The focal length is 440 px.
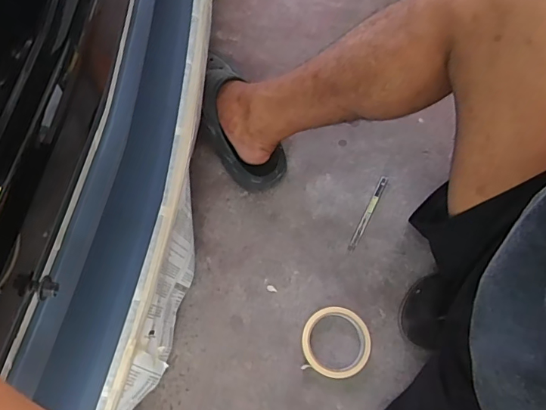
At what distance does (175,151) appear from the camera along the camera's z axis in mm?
511

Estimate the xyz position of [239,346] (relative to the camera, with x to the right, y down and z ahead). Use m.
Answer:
(-0.049, 0.207, 0.639)

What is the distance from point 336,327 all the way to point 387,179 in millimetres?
255

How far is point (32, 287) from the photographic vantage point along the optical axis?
250 millimetres

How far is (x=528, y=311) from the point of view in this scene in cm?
35.4

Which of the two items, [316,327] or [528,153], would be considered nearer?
[528,153]

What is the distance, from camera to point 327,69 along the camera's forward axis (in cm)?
56.6

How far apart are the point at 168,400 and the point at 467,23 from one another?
0.60 m

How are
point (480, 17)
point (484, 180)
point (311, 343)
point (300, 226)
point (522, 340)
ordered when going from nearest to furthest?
point (522, 340) < point (480, 17) < point (484, 180) < point (311, 343) < point (300, 226)

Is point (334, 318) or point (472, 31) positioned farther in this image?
point (334, 318)

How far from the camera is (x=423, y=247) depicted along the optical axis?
700 mm

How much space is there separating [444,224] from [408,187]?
0.17 m

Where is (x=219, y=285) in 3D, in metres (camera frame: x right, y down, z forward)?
(-0.081, 0.122, 0.665)

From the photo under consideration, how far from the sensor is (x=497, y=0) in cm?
42.5

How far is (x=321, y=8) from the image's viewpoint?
847mm

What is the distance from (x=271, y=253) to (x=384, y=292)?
18.4 centimetres

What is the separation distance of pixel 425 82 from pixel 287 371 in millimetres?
430

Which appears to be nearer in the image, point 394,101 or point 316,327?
point 394,101

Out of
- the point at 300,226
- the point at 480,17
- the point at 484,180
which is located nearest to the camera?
the point at 480,17

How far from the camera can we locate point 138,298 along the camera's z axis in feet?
1.50

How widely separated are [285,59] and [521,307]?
590 millimetres

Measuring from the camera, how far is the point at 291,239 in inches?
27.25

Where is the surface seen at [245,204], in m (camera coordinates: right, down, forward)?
(-0.045, -0.001, 0.709)
